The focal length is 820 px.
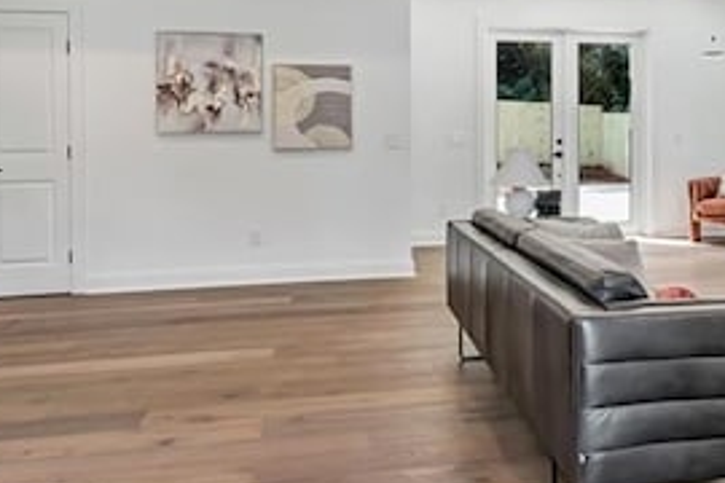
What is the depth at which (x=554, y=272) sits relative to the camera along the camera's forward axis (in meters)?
2.72

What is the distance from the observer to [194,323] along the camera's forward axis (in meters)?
5.08

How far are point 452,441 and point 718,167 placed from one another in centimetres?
626

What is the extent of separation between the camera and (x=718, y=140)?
8125mm

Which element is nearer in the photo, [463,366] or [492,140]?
[463,366]

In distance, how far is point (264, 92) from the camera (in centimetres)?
608

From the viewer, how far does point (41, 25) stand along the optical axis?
229 inches

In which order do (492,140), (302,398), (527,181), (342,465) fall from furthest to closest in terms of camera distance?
(492,140), (527,181), (302,398), (342,465)

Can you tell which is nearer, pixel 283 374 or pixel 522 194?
pixel 283 374

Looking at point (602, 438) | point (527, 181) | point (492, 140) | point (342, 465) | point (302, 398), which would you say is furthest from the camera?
point (492, 140)

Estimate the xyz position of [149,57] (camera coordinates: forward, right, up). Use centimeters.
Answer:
(595, -149, 132)

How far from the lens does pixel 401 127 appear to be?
6.25 metres

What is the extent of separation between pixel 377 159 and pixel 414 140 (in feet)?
5.45

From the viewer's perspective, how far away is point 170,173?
6116 mm

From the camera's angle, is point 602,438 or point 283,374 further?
point 283,374

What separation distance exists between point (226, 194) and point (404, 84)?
1.54 meters

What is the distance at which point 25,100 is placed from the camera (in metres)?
5.89

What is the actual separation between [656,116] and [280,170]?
4118mm

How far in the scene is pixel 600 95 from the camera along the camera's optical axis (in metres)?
8.10

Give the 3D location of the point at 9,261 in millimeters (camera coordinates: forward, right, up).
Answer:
(6047, -2370, -100)

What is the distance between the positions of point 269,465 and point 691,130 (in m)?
6.58

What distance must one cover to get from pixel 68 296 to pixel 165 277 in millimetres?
624

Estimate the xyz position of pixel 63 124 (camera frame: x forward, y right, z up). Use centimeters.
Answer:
(595, -203, 84)
